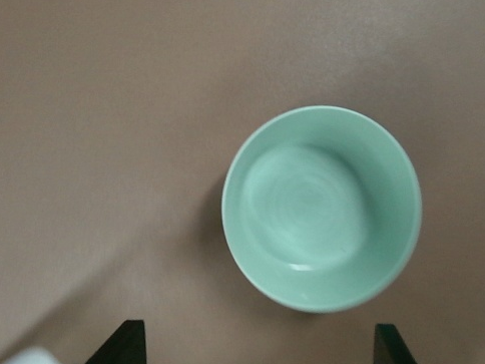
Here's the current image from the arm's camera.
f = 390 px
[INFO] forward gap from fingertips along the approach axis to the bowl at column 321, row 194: 0.11 m
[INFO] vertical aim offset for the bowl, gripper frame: up 0.06 m
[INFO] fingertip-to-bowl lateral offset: right 0.03 m
